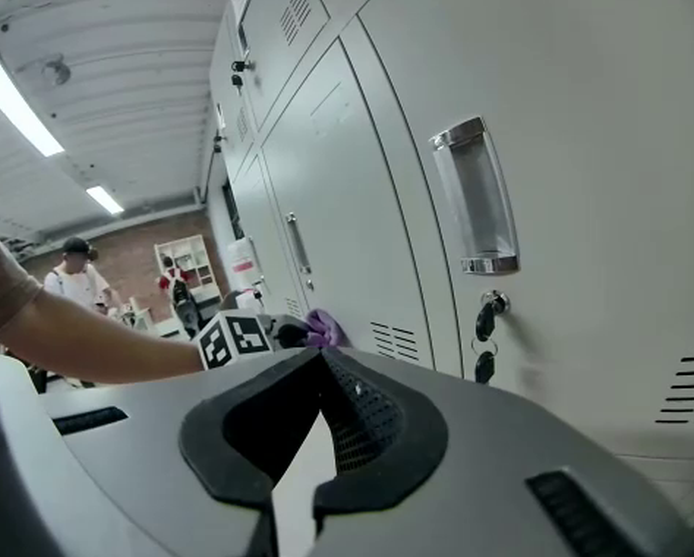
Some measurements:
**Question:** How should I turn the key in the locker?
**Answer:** Gently, without forcing it

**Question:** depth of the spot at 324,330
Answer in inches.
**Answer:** 14.6 in.

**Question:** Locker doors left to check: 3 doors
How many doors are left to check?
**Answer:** 3 doors

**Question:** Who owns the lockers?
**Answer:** I can't tell who owns the lockers from the photo.

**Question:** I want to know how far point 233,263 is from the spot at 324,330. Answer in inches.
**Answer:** 63.8 in.

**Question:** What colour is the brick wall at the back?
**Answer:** The brick wall is reddish-brown.

